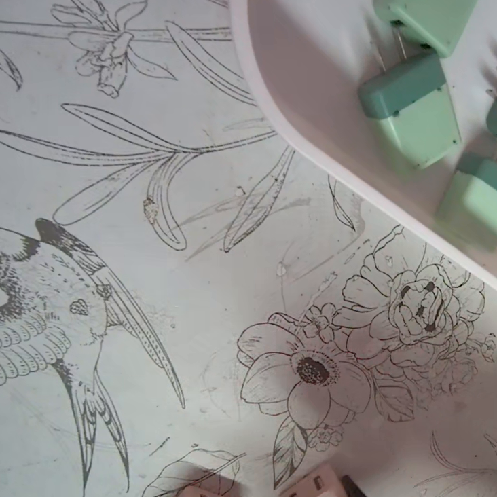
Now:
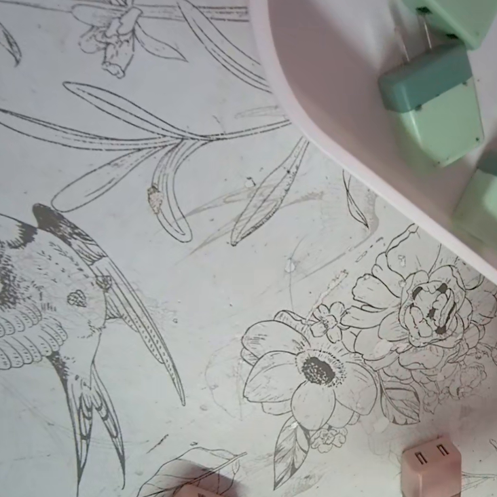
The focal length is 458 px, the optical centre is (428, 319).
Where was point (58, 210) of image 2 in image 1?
[59, 223]
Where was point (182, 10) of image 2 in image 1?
[171, 33]
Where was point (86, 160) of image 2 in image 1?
[85, 176]
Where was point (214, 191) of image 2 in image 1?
[206, 200]
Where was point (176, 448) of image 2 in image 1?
[178, 450]
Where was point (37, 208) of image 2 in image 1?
[39, 222]
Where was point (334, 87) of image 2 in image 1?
[316, 98]
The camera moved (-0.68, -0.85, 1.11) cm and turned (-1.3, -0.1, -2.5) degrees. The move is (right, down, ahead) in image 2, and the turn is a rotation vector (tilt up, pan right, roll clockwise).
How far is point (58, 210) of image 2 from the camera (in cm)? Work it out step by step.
Match in image 1: (59, 223)
Lens distortion: small, but non-square pixels can throw off triangulation
Depth by eye: about 19.0 cm
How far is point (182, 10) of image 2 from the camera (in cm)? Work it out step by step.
Match in image 1: (171, 33)
Lens distortion: small, but non-square pixels can throw off triangulation
Depth by eye: about 18.5 cm
